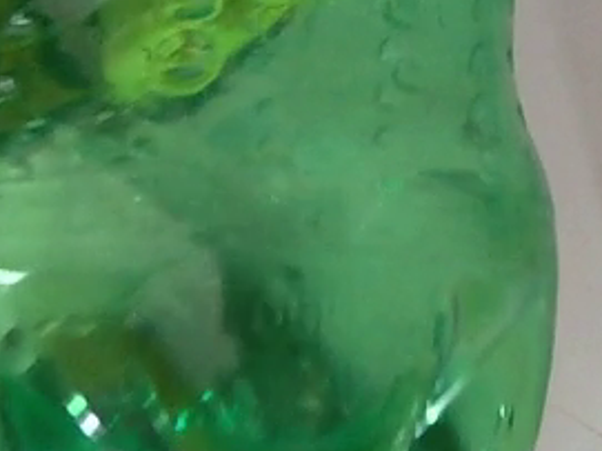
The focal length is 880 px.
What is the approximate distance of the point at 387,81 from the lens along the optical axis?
0.243 ft

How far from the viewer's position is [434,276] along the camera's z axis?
0.073m

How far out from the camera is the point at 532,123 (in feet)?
1.236

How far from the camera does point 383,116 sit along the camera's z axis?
0.242 feet

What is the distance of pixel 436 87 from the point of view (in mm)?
75

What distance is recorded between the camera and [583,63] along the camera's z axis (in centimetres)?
35.8
